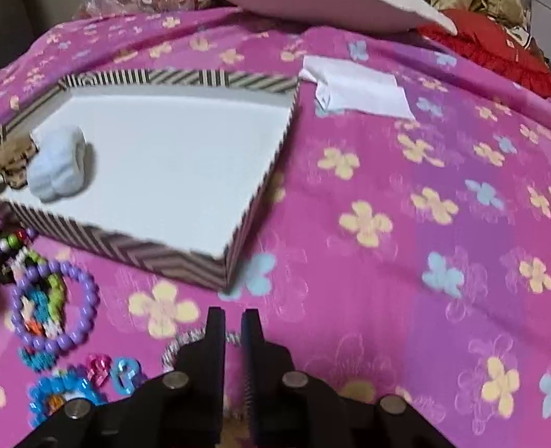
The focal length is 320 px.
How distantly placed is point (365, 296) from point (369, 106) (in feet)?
0.755

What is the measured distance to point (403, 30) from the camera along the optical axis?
0.467 metres

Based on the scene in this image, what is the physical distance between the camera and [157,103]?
0.332 metres

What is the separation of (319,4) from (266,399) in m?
0.556

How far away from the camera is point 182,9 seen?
2.368 feet

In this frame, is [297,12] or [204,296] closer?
[204,296]

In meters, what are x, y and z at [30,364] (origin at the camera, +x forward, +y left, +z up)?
(0.143, 0.154, -0.091)

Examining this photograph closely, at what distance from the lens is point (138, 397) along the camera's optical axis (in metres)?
0.064

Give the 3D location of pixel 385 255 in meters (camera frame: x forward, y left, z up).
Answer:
(0.214, -0.078, -0.021)

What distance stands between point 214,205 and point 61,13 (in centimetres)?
181.6

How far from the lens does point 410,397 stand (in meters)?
0.152

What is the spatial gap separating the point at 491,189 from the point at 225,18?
56.2 cm

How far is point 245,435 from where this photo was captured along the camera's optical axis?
13.9 centimetres

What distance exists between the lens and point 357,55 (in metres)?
0.437

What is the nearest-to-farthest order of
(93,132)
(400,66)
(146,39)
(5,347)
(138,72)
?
(5,347)
(93,132)
(138,72)
(400,66)
(146,39)

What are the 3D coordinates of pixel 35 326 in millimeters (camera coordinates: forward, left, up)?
(156, 155, -67)

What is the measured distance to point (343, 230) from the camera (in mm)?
226

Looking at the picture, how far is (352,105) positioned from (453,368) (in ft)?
0.905

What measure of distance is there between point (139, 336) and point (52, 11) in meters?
1.918

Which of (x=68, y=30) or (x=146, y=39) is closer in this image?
(x=146, y=39)

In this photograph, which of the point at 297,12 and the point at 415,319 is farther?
the point at 297,12

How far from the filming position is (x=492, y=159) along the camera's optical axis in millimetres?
298

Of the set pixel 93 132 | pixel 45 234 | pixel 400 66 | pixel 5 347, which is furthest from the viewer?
pixel 400 66
